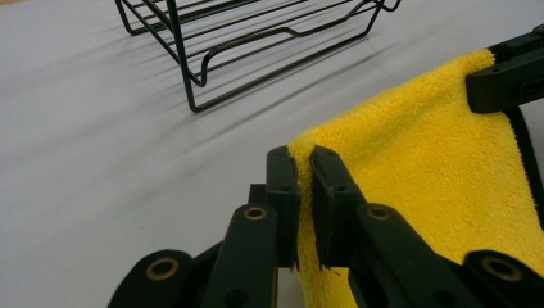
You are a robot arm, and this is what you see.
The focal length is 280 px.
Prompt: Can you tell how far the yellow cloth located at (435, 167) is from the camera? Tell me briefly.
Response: About 0.141 m from the camera.

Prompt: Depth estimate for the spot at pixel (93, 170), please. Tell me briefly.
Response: Close to 0.166 m.

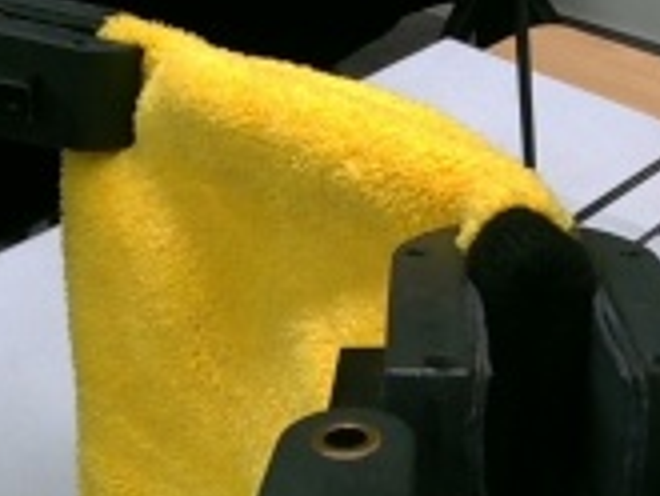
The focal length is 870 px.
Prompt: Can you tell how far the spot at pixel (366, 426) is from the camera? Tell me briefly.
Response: About 0.069 m from the camera.

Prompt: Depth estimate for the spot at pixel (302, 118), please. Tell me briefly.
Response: Close to 0.145 m.

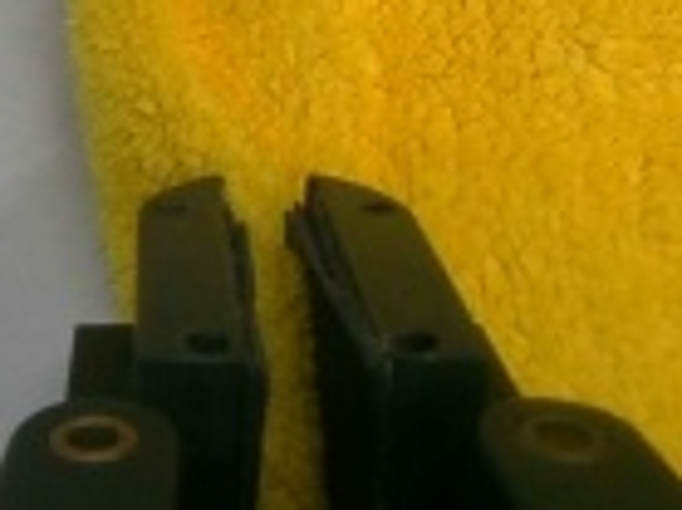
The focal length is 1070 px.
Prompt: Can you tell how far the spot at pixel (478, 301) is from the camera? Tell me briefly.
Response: About 0.106 m from the camera.

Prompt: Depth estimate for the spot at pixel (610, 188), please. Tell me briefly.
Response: Close to 0.115 m.

